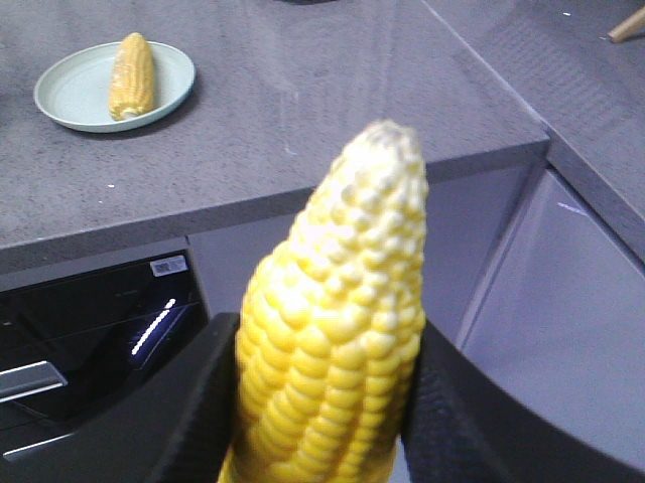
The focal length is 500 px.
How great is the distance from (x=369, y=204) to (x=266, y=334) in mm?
32

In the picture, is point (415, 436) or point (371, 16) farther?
point (371, 16)

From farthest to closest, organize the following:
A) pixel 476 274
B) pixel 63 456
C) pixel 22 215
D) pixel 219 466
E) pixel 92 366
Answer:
pixel 476 274
pixel 92 366
pixel 22 215
pixel 219 466
pixel 63 456

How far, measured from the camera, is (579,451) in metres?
0.07

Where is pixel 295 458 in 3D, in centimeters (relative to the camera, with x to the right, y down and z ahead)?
(-0.6, 4.7, 9.9)

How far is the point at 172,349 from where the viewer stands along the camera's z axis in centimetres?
76.8

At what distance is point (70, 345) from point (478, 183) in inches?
23.76

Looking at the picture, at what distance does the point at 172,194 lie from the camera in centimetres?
55.6

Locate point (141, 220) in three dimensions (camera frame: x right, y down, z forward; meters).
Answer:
(-0.194, -0.003, 0.530)

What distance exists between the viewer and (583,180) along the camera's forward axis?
0.60 metres

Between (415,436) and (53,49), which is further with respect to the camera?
(53,49)

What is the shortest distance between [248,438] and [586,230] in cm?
62.6

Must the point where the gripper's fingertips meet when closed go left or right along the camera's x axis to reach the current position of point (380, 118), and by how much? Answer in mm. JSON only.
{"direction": "right", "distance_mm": 74}

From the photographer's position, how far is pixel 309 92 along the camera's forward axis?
0.69 m

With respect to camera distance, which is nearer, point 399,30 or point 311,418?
point 311,418

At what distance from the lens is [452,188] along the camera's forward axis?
672mm

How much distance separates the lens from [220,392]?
0.09 metres

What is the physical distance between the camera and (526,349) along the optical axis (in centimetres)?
83.1

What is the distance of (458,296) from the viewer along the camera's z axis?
0.94 meters

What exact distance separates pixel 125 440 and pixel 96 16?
923mm

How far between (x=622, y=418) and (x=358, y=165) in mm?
711

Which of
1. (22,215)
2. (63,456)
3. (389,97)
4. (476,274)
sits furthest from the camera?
(476,274)

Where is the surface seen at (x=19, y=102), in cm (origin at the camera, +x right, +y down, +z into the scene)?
(-40.9, -16.4, 67.2)

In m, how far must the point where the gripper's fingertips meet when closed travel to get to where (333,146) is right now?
0.51

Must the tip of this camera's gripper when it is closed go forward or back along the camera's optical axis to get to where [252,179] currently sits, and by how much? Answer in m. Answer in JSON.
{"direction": "forward", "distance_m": 0.450}

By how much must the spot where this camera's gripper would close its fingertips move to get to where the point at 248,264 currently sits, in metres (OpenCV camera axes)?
(-0.100, 0.024, 0.537)

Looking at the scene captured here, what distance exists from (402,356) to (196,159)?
21.11 inches
